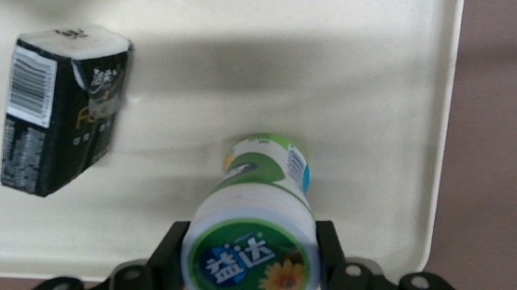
1. Hey, how wide's the black packet?
~5.3 centimeters
2. wondering how long the black packet is
~8.2 centimeters
